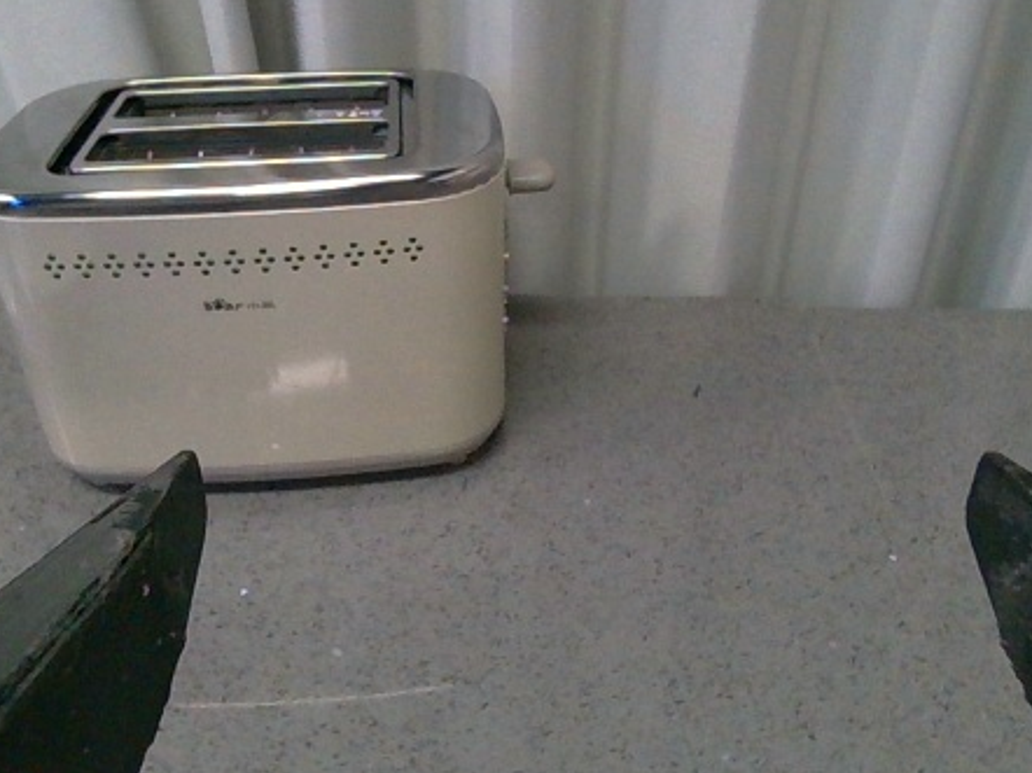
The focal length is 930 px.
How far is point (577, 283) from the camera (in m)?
0.702
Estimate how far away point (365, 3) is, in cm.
60.1
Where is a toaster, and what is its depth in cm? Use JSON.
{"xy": [248, 269], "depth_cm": 42.2}
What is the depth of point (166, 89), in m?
0.510
